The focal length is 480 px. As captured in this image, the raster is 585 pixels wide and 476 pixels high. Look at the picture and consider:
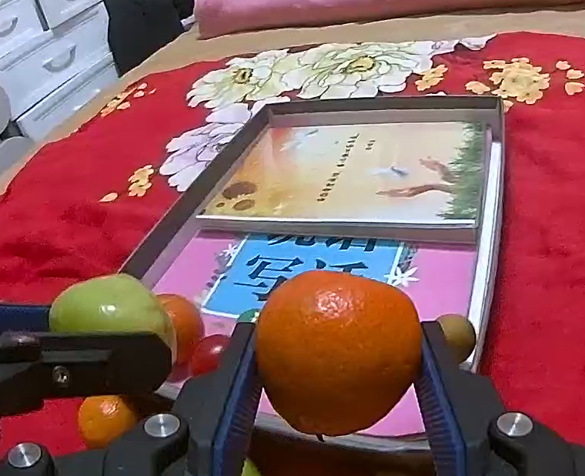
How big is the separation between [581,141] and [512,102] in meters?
0.087

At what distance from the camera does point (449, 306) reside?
0.245 meters

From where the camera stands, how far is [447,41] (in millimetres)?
506

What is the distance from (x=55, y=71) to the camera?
53.41 inches

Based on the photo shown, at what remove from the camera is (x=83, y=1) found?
139.0cm

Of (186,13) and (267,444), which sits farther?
(186,13)

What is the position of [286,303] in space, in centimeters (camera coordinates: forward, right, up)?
(10.9, -0.1, -1.5)

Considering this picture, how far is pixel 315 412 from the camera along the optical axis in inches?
3.94

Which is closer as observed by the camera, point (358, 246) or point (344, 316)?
point (344, 316)

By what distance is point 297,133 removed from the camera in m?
0.425

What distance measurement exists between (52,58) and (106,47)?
9.35 inches

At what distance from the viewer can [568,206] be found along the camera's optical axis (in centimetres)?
26.4

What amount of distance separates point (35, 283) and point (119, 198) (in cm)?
11.6

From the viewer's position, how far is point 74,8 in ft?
4.468

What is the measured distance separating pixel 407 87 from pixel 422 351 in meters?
0.398

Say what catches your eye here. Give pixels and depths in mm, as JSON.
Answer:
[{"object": "shallow grey tray", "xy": [489, 283], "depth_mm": 208}, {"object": "round orange tangerine", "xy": [339, 352], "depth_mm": 97}]

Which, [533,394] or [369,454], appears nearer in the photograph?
[369,454]

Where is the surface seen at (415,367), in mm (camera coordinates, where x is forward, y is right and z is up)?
(102, 27, -29)
